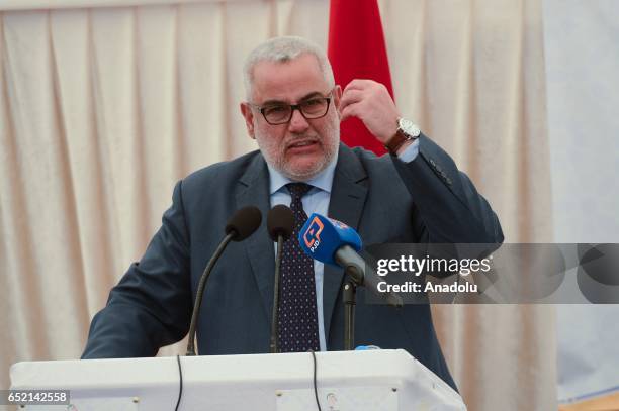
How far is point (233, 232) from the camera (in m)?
5.196
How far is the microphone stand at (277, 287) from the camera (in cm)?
509.7
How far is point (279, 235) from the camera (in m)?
5.166
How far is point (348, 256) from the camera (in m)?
5.086
